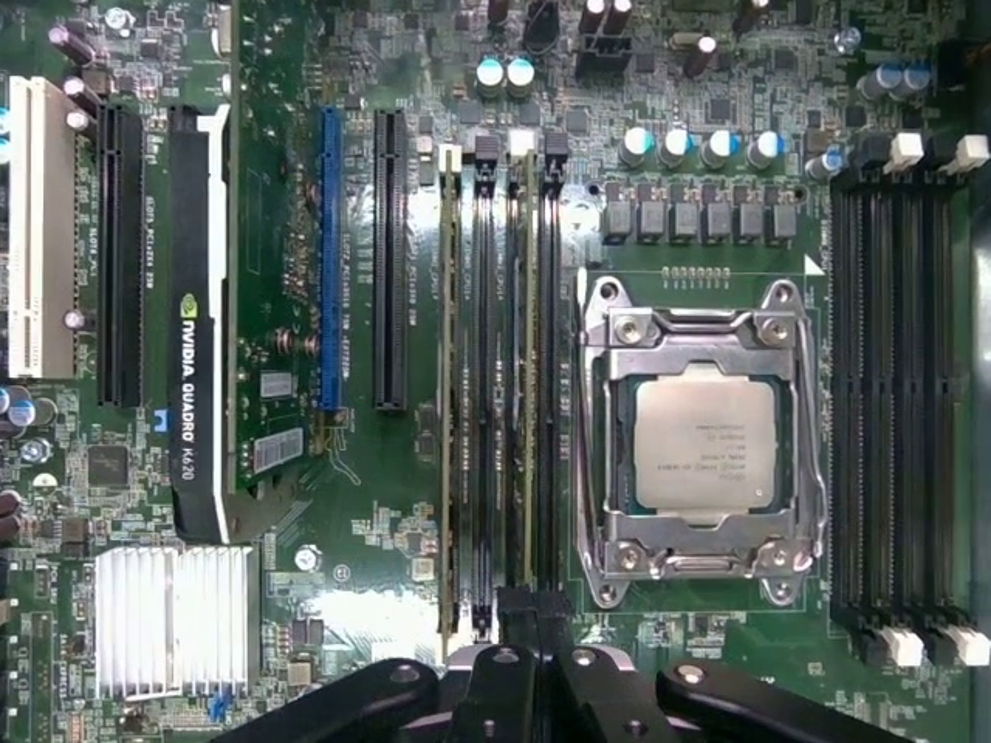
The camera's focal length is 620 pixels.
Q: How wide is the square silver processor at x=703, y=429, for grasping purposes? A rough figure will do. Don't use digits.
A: Four centimetres
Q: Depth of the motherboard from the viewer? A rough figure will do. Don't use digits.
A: Nineteen centimetres
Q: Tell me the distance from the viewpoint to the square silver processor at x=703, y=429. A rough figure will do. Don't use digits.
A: Nineteen centimetres
